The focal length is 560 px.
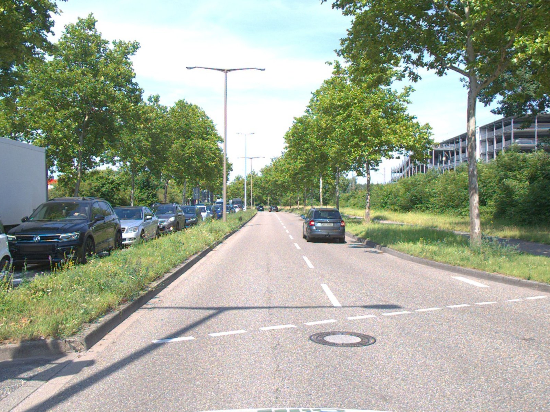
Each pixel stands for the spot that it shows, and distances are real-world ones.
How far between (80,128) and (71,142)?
6.67 m

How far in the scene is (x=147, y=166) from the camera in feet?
170

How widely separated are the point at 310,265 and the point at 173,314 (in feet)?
22.1

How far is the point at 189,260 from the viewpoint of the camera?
13249 mm

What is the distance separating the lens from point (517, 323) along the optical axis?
7326mm

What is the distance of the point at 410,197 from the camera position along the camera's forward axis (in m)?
62.4

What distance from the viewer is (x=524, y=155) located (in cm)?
4340

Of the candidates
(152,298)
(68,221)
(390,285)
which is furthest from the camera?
(68,221)

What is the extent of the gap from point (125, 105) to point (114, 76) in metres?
1.75

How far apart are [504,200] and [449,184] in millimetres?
15928

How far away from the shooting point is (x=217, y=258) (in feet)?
48.8

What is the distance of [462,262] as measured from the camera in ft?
45.3

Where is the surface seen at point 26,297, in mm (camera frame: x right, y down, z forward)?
(-3018, 1057, 6745)

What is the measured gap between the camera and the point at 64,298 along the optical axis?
21.9 feet

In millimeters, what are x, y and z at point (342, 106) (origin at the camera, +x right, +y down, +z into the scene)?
(4274, -6012, 35007)

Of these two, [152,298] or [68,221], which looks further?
[68,221]

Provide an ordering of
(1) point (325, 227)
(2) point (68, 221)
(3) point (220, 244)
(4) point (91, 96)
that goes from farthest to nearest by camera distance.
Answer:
(4) point (91, 96) > (1) point (325, 227) > (3) point (220, 244) > (2) point (68, 221)

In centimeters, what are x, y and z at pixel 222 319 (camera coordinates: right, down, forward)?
(-67, 139, 714)

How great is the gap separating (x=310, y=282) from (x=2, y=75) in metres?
17.7

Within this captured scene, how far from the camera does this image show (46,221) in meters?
13.0

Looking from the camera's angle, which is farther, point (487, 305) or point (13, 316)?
point (487, 305)

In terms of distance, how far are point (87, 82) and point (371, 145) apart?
1922 cm
